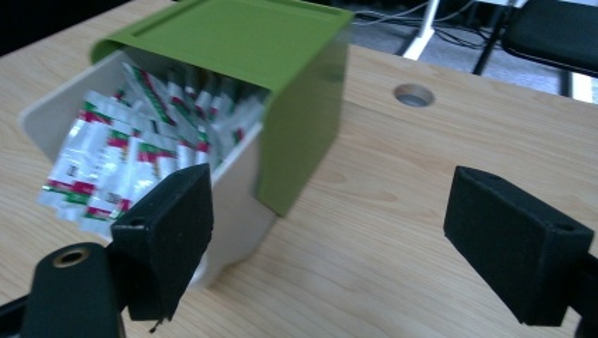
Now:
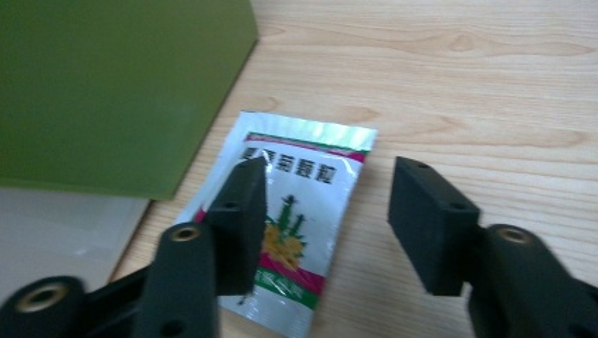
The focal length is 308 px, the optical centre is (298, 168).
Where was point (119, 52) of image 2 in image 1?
[297, 152]
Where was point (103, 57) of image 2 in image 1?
[294, 154]
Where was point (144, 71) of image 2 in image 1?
[300, 158]
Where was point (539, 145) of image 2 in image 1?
hidden
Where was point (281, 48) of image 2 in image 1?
[349, 144]
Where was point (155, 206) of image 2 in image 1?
[275, 218]
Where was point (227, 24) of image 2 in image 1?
[329, 132]
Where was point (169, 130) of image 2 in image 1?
[296, 184]
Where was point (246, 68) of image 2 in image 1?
[328, 151]
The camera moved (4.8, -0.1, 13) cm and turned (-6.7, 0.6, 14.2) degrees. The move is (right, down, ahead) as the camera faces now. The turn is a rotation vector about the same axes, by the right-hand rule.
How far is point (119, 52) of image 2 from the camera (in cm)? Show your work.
In image 1: (297, 152)
Lens distortion: small
Corrected for the turn = (297, 152) rotated by (6.7, -0.6, -14.2) degrees = (285, 117)
Shift in x = 285 − 119 = 166 px
Pixels from centre = 285 − 298 = -13 px
Depth = (focal length × move right − pixels from centre × move ahead) ÷ shift = (308 × 4.8 − (-13) × 13) ÷ 166 = (1478.4 − (-169)) ÷ 166 = 1647.4 ÷ 166 = 9.9 cm
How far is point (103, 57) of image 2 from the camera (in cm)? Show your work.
In image 1: (294, 154)
Lens distortion: small
Corrected for the turn = (294, 154) rotated by (6.7, -0.6, -14.2) degrees = (283, 120)
Shift in x = 283 − 103 = 180 px
Pixels from centre = 283 − 298 = -15 px
Depth = (focal length × move right − pixels from centre × move ahead) ÷ shift = (308 × 4.8 − (-15) × 13) ÷ 180 = (1478.4 − (-195)) ÷ 180 = 1673.4 ÷ 180 = 9.3 cm
